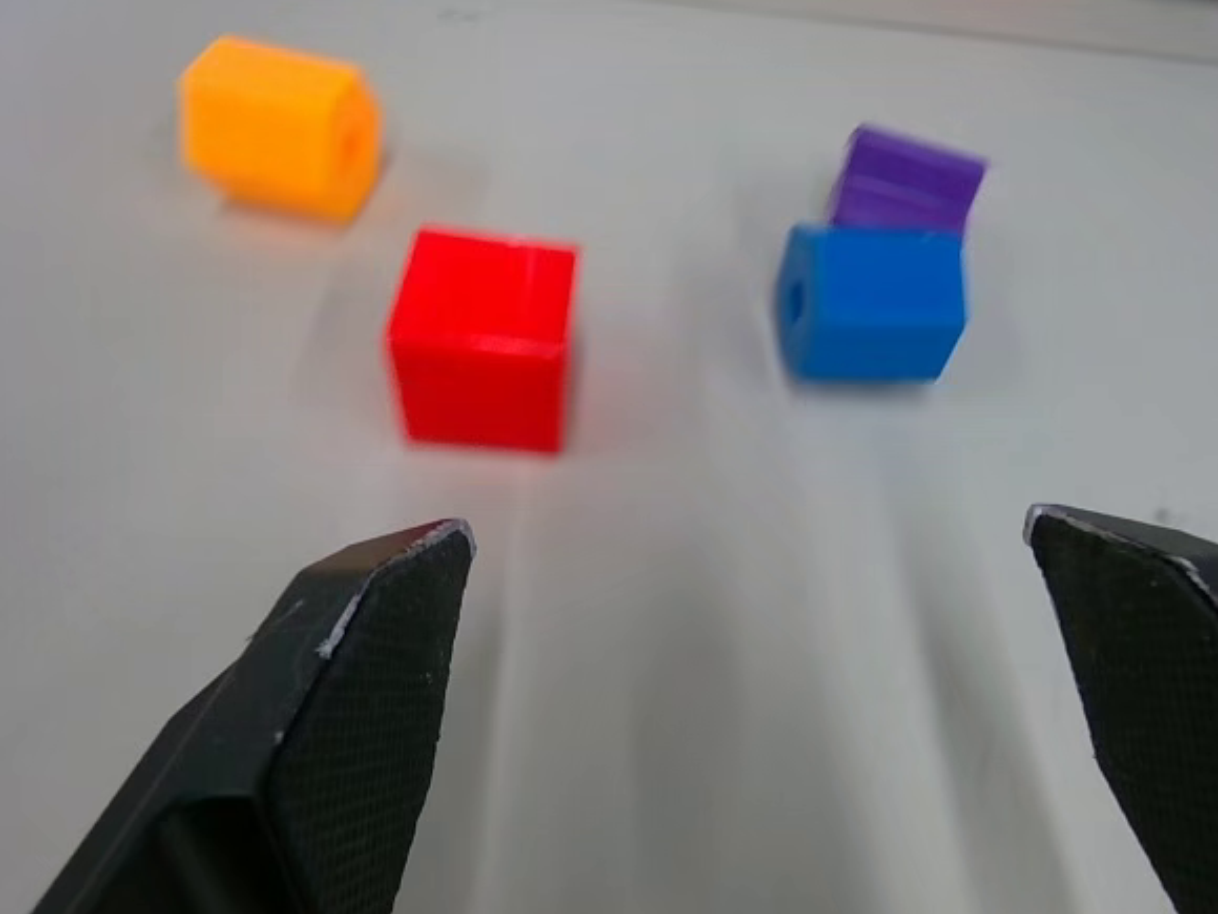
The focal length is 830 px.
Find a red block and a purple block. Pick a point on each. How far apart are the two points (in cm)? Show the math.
Red block: pixel (486, 333), depth ≈ 13.6 cm
Purple block: pixel (908, 181), depth ≈ 18.7 cm
Difference in the image plane ≈ 9.5 cm
Depth difference = 18.7 − 13.6 = 5.1 cm
Total distance = √(difference in the image plane² + depth difference²) = √(9.5² + 5.1²) = 10.8 cm
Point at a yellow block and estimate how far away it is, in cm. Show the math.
Location: (280, 127)
Opposite edges: (262, 208), (296, 52)
Span in the image = √((296 − 262)² + (208 − 52)²) = 160 px
Actual span ≈ 3.3 cm
Depth = focal length × actual span ÷ span in the image = 830 × 3.3 ÷ 160 = 17.1 cm
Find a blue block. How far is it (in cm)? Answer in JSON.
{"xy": [874, 299], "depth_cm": 16.2}
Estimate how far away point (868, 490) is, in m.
0.162
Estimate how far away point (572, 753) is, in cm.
12.3
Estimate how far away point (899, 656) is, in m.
0.141
